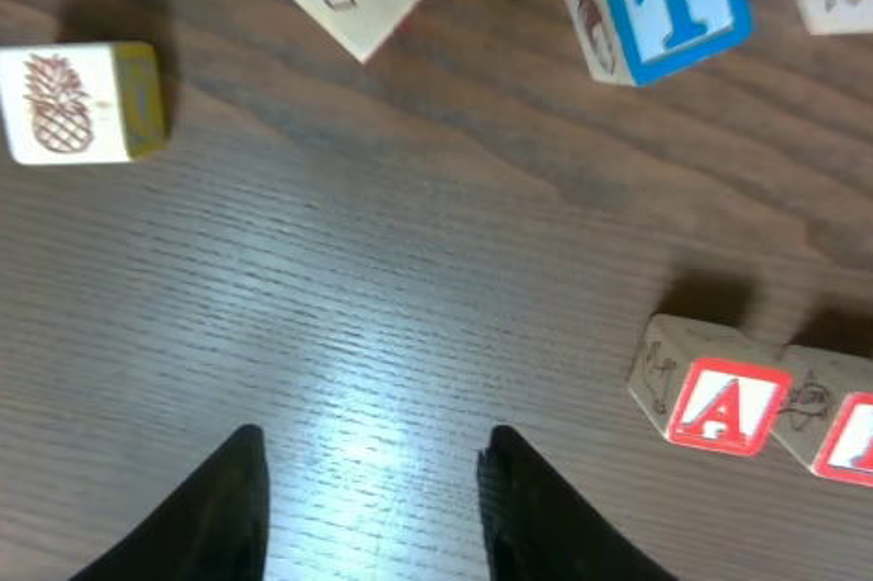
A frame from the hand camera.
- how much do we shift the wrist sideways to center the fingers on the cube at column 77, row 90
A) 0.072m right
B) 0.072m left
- B
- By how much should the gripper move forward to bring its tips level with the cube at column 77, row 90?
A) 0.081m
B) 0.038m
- A
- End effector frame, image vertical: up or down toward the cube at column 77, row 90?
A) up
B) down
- A
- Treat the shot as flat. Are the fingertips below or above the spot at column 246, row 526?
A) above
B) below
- A
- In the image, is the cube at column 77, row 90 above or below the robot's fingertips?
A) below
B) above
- B
